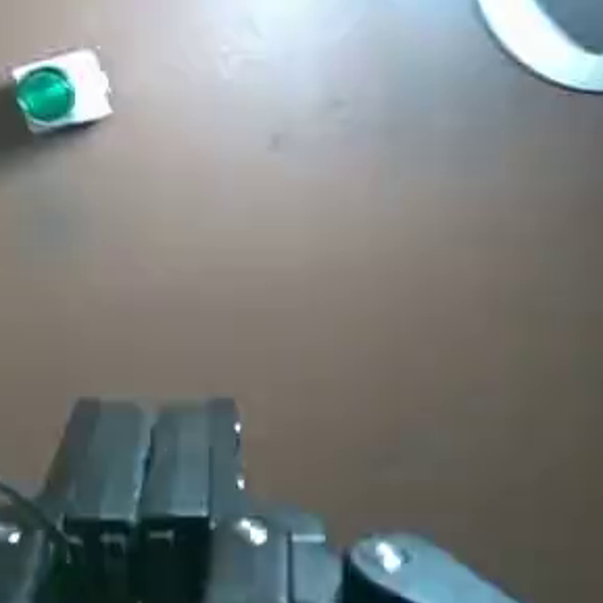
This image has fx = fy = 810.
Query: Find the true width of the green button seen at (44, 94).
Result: 2.2 centimetres.
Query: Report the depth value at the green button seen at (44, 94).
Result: 33.2 centimetres.
